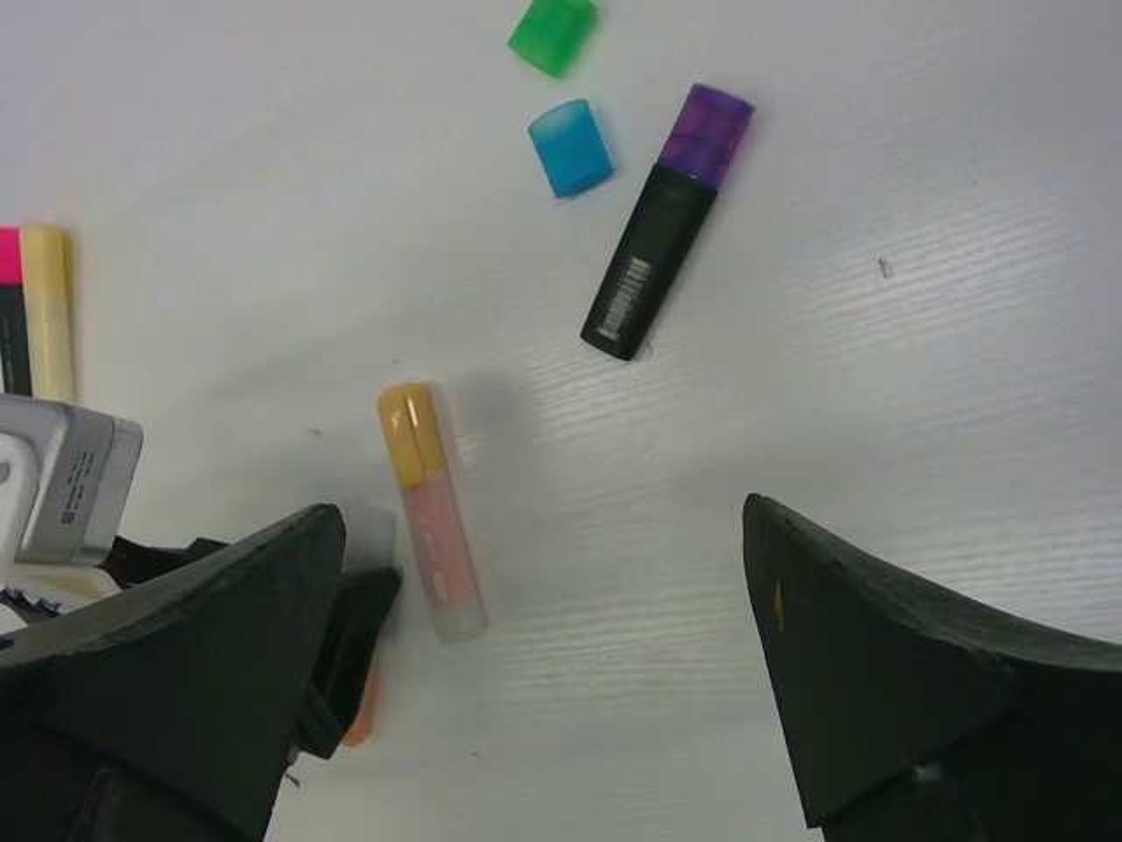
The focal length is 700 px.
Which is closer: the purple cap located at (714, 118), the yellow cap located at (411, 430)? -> The closer one is the purple cap.
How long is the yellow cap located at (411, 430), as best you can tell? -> close to 4.3 cm
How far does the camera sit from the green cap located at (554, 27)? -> Somewhere near 27.4 cm.
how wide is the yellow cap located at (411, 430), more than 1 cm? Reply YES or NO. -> YES
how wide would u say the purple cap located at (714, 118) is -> Approximately 2.4 cm.
